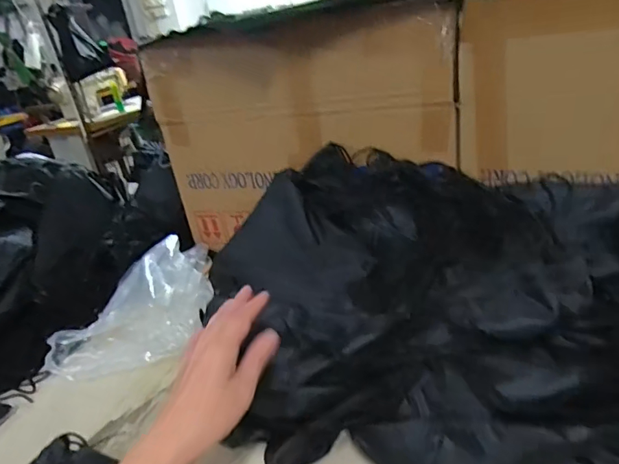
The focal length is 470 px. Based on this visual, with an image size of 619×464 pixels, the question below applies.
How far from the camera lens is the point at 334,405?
1.634 feet

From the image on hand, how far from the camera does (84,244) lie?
1.03m

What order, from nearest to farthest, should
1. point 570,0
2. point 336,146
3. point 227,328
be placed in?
point 227,328, point 570,0, point 336,146

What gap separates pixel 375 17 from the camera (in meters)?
0.73

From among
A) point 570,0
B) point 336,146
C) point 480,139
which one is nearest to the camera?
point 570,0

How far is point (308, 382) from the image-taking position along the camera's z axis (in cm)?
48.5

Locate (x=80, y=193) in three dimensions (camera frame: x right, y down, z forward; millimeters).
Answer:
(-549, -92, 1141)

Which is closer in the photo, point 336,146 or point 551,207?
point 551,207

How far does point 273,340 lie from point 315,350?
0.09 meters

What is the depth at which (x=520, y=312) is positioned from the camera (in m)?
0.49

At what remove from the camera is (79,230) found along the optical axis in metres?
1.06

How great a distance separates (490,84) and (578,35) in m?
0.13

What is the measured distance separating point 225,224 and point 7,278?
1.376ft

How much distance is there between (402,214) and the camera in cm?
79.1

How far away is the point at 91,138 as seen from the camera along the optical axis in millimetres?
2606

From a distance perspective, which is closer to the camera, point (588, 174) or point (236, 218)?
point (588, 174)

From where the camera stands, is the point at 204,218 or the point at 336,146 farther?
the point at 204,218

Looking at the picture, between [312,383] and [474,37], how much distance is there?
1.773 ft

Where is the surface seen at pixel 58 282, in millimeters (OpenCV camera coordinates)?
(-490, 98, 932)

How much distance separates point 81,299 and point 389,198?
0.60 metres

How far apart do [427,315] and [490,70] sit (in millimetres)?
400

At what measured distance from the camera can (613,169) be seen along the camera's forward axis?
67.5 cm

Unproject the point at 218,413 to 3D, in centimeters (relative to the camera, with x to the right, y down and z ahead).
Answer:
(-6.6, 13.2, 34.2)
